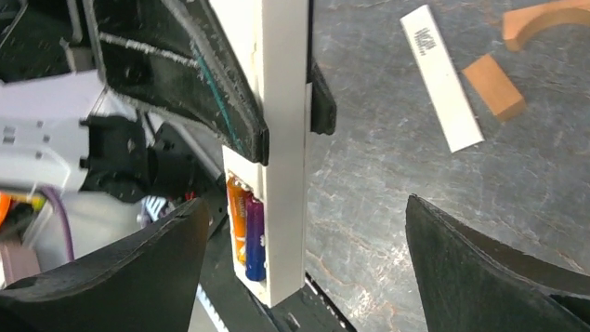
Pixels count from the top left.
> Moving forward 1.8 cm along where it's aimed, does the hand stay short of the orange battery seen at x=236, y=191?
No
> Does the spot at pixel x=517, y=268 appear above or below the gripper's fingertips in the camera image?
In the camera image, the spot at pixel x=517, y=268 is below the gripper's fingertips.
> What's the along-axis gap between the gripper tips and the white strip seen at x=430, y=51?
239 mm ahead.
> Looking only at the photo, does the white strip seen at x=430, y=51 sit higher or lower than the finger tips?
In the photo, the white strip seen at x=430, y=51 appears higher than the finger tips.
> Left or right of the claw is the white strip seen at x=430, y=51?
The white strip seen at x=430, y=51? right.
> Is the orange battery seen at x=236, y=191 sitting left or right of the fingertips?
I'm going with left.
